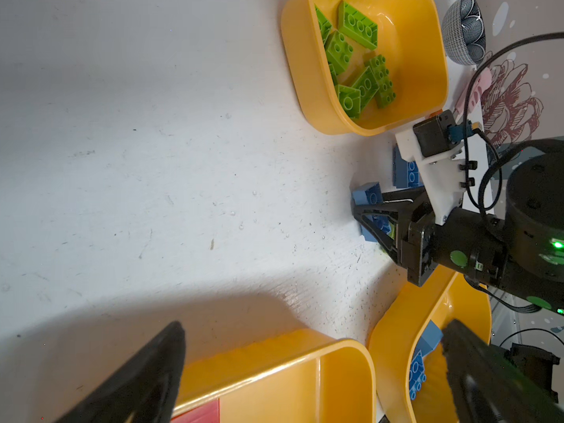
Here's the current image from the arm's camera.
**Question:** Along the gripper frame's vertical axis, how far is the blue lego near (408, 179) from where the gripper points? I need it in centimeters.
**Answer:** down: 8

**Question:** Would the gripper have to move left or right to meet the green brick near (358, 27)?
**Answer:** right

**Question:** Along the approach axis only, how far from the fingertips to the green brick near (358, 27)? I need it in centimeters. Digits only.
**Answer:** 33

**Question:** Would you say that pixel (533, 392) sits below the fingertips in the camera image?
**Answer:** Yes

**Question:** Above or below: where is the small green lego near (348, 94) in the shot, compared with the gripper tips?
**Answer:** Above

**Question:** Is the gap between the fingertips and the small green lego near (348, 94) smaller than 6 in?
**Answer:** No

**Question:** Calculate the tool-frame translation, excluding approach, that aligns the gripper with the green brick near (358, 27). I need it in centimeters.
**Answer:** right: 6, then up: 10

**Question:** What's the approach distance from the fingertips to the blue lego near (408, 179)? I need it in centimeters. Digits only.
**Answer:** 28

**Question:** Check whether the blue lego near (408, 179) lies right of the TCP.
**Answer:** Yes

